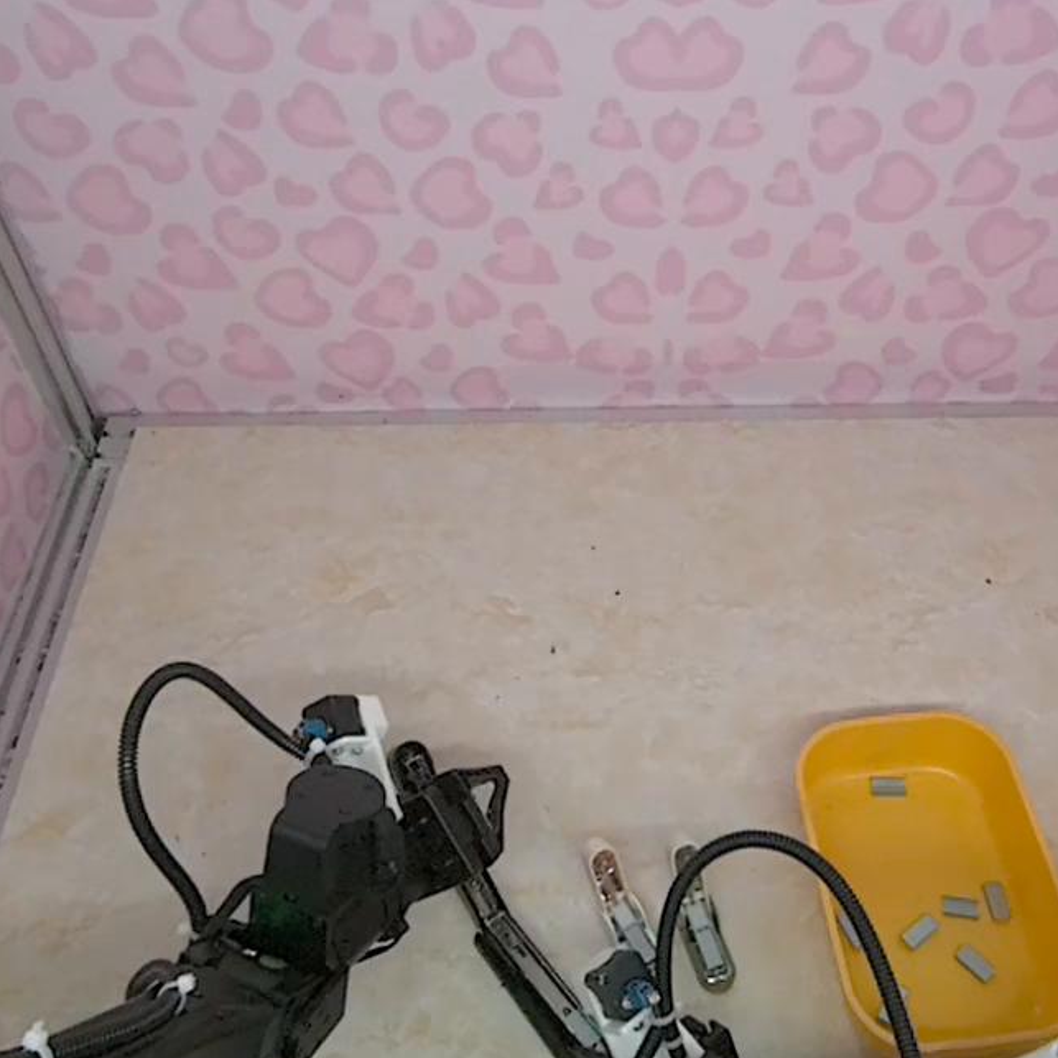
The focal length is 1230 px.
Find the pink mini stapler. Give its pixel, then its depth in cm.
(599, 856), 86.9 cm
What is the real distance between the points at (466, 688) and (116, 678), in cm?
30.0
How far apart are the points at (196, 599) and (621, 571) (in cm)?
38.3
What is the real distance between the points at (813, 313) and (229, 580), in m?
0.601
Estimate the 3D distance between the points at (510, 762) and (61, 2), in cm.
68.6
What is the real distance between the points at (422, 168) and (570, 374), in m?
0.265
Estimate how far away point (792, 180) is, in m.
1.074
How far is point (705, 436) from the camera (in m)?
1.224
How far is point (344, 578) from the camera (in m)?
1.112
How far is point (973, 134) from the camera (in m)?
1.038
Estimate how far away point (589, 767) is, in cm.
99.2
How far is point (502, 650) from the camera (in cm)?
105.8
